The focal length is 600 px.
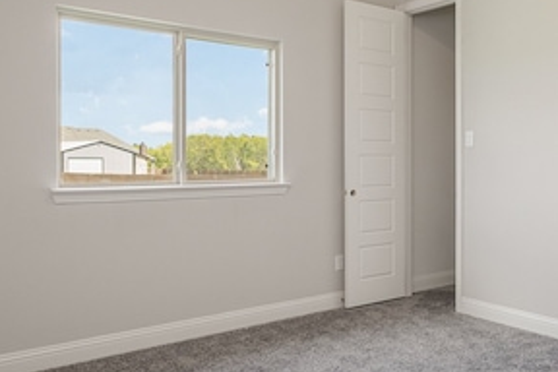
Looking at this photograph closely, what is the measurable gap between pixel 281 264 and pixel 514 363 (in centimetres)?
175

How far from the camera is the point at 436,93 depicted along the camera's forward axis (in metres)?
4.95

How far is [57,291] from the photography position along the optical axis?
3529 mm

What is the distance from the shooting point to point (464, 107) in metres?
4.12

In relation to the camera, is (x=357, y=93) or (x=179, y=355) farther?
(x=357, y=93)

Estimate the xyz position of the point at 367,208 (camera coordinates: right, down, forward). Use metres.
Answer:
(0.68, 0.17, 4.50)

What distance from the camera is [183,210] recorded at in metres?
3.90

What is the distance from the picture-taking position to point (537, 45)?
3578 millimetres

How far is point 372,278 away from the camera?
14.9 ft

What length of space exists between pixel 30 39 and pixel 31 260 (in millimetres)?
1165

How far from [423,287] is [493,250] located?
1.10 metres

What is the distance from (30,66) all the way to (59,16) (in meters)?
0.34

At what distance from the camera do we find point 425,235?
4969mm

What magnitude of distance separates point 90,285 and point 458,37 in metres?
2.88

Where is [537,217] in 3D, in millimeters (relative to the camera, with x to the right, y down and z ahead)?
(1668, 209, 3631)

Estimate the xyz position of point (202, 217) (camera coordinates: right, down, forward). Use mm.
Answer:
(-460, 201, 3966)

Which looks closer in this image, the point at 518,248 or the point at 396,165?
the point at 518,248

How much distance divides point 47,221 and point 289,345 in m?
1.52

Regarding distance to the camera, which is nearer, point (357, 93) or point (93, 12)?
point (93, 12)

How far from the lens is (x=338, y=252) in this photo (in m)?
4.52

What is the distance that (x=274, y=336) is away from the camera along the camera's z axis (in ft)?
12.7
